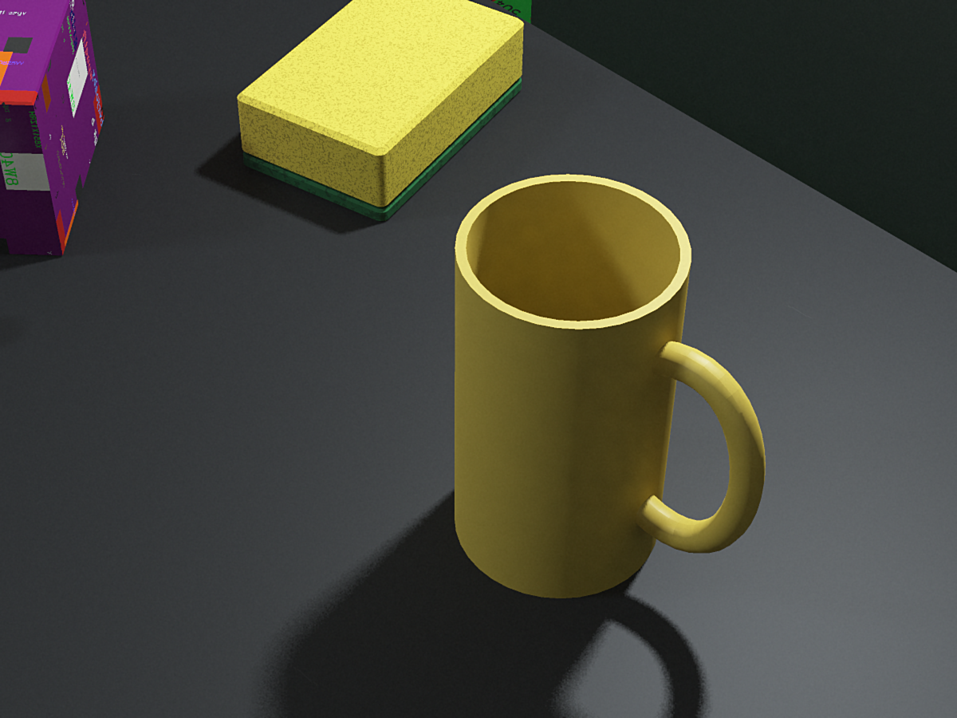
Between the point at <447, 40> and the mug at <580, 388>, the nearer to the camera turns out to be the mug at <580, 388>.
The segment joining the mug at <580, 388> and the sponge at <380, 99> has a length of 22.8 centimeters.
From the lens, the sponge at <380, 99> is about 69.5 centimeters away.
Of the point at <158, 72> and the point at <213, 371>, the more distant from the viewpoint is the point at <158, 72>.
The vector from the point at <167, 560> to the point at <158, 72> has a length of 26.4 centimeters.
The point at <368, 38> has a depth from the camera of 72.4 centimeters.
